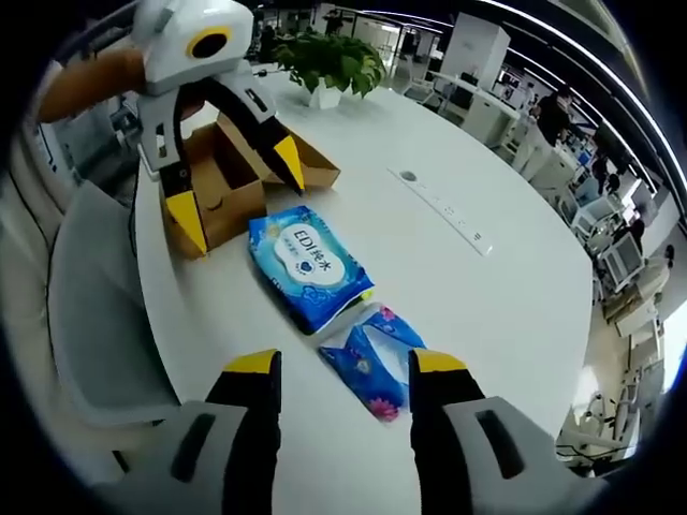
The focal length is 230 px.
Operator: I'm trying to tell which is farther from the camera, the potted plant @ <322, 64> or the open cardboard shoe box @ <242, 177>. Reply in plain English.
Robot: Given the potted plant @ <322, 64> and the open cardboard shoe box @ <242, 177>, the farther one from the lens is the potted plant.
Operator: I'm trying to tell which is farther from the camera, the spot at <207, 108> or the spot at <444, 72>. Reply in plain English.
Robot: Given the spot at <207, 108> and the spot at <444, 72>, the farther one from the lens is the spot at <444, 72>.
Operator: I'm trying to tell which is farther from the camera, the spot at <521, 226> or the spot at <444, 112>. Reply in plain English.
Robot: Given the spot at <521, 226> and the spot at <444, 112>, the farther one from the lens is the spot at <444, 112>.
Operator: I'm trying to tell which is farther from the camera, the spot at <400, 423> or the spot at <247, 251>. Reply in plain English.
Robot: Given the spot at <400, 423> and the spot at <247, 251>, the farther one from the lens is the spot at <247, 251>.
Operator: Compute the depth of the spot at <331, 188> in camera coordinates. Reply in plain English.
Robot: The spot at <331, 188> appears at a camera distance of 0.438 meters.
Operator: Estimate the true distance between the spot at <444, 112> and the open cardboard shoe box @ <242, 177>. Reply in plain English.
Robot: The straight-line distance between the spot at <444, 112> and the open cardboard shoe box @ <242, 177> is 4.196 meters.
Operator: Judging from the image, how far is the spot at <444, 72> from the potted plant @ <322, 64>? Reply in plain English.
Robot: Between the spot at <444, 72> and the potted plant @ <322, 64>, the distance is 5.198 meters.
